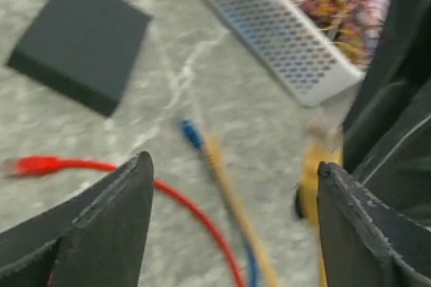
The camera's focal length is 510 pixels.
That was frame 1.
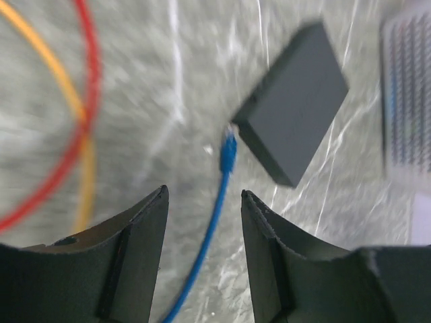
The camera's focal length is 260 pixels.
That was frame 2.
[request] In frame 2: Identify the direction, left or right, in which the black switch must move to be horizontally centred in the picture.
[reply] Left.
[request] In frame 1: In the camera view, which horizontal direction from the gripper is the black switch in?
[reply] Left.
